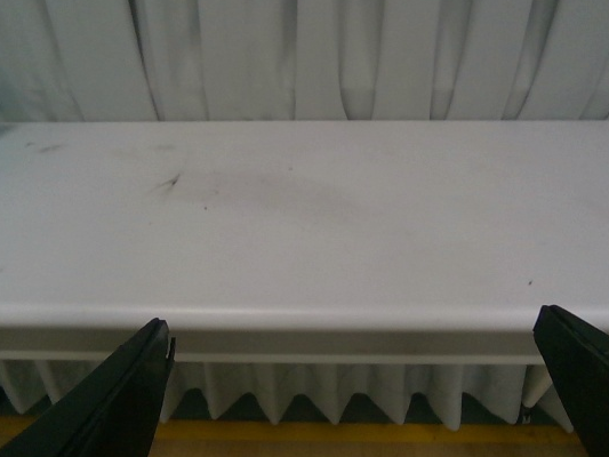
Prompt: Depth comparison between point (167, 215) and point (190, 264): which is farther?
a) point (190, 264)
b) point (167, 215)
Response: b

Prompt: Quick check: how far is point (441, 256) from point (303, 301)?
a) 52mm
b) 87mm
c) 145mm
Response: c

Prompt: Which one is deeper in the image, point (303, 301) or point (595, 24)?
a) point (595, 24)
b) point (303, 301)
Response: a

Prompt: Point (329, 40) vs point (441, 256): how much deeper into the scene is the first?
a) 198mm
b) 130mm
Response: a

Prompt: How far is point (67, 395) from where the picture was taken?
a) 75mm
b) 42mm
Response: a

